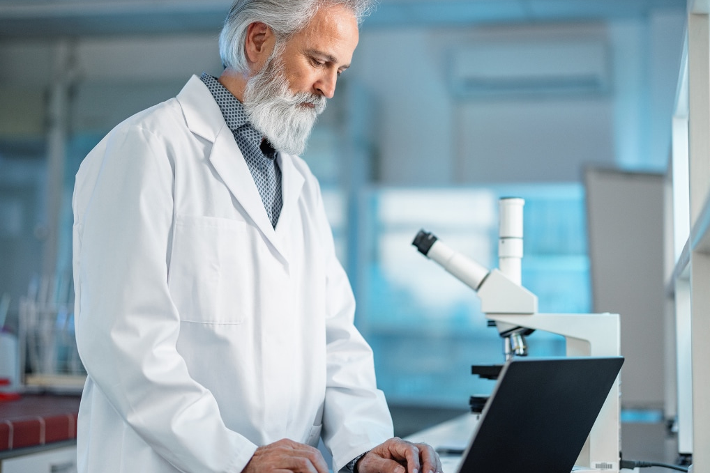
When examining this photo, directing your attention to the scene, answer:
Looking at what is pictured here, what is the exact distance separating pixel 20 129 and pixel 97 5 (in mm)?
804

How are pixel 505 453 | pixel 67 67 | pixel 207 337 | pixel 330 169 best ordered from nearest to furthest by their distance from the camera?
pixel 505 453 < pixel 207 337 < pixel 330 169 < pixel 67 67

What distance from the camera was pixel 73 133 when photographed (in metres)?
4.85

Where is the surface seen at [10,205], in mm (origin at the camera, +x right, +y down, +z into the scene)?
(-1911, -174, 4970)

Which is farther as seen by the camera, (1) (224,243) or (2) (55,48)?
(2) (55,48)

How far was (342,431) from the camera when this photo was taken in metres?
1.48

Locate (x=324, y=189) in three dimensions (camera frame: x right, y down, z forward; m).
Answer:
(-0.15, -0.24, 4.57)

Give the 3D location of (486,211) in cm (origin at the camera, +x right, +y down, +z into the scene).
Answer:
(66, -13, 458)

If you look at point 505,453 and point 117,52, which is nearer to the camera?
point 505,453

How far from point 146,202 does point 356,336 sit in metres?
0.54

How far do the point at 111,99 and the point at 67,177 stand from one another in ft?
1.68

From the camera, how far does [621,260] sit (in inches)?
149

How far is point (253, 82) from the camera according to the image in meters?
1.54

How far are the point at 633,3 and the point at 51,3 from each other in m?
3.02

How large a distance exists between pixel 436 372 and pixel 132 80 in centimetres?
222

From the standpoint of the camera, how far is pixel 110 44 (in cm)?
536

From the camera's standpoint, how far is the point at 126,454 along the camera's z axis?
4.39 feet

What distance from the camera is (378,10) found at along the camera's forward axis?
183 inches

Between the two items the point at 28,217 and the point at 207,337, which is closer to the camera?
the point at 207,337

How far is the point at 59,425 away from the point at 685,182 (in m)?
1.44

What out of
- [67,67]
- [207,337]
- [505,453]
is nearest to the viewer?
[505,453]

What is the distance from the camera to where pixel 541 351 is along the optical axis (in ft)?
15.1

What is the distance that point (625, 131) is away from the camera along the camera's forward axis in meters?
4.79
